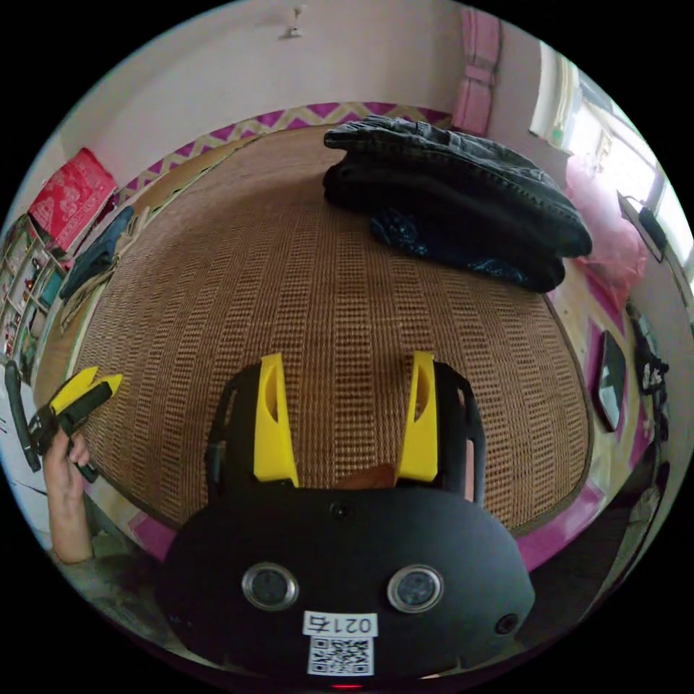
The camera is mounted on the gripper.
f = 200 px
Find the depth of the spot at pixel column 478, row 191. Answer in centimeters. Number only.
18.0
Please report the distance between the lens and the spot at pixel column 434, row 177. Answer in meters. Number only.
0.195
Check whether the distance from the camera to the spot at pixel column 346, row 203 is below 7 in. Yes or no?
No
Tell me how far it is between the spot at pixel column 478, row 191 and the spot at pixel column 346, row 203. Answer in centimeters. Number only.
19.1
